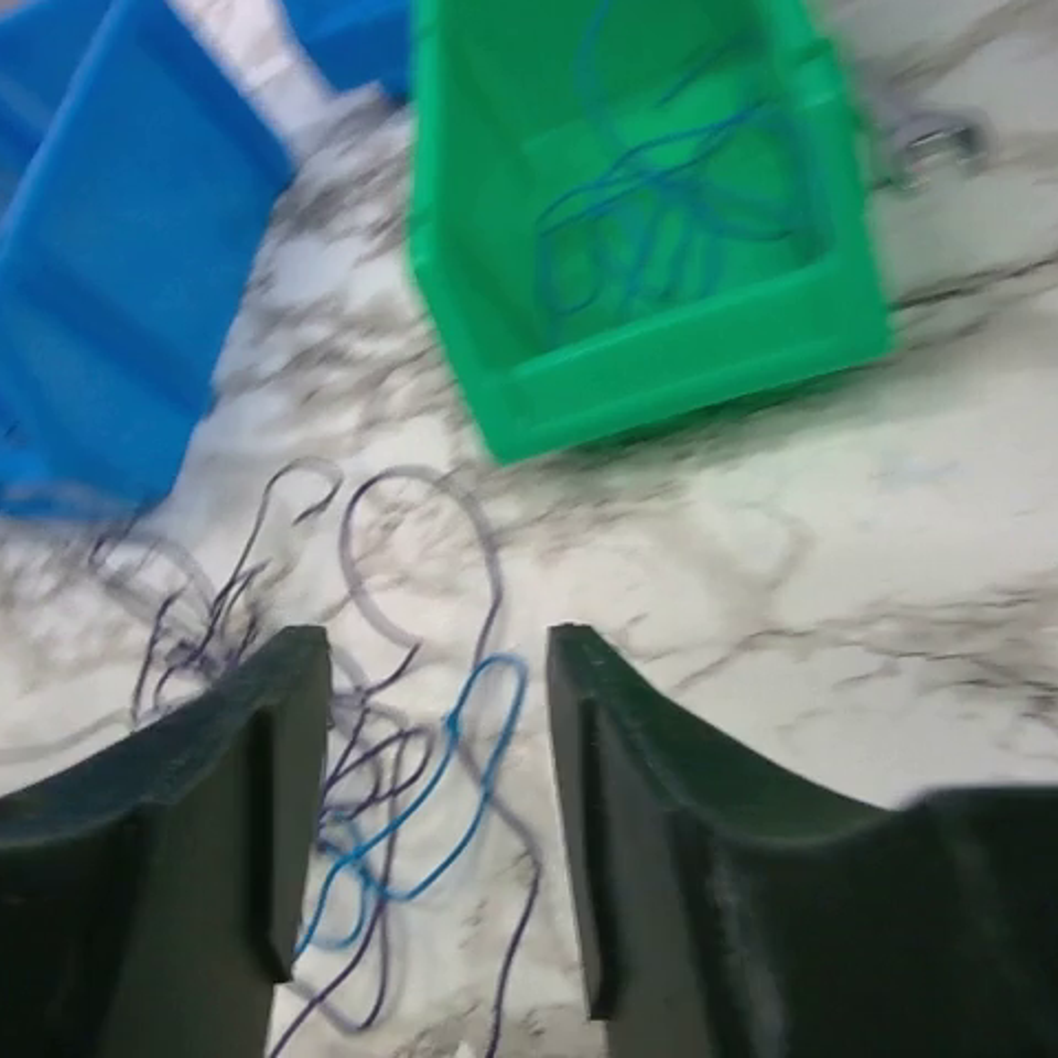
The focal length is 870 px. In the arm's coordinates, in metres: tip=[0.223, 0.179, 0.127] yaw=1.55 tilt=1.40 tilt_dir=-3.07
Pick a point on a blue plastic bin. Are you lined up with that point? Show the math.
Blue plastic bin: at (9, 342)
Where the gripper would land if lowered vertically: (652, 781)
Offset right in the picture ≈ -0.187 m
Offset up in the picture ≈ 0.158 m
Picture right, in the arm's axes = (cos(yaw), sin(yaw)) = (cos(1.55), sin(1.55)) = (0.021, 1.000)
Picture up, in the arm's axes = (-sin(yaw), cos(yaw)) = (-1.000, 0.021)
Move = offset right × picture right + offset up × picture up = -0.187 × (0.021, 1.000) + 0.158 × (-1.000, 0.021) = (-0.162, -0.184) m
Target = tip + move = (0.223, 0.179) + (-0.162, -0.184) = (0.061, -0.005) m
Length of the move = √((-0.162)² + (-0.184)²) = 0.245 m
Lined up (within 0.02 m)? 0.245 ≥ 0.02, so no
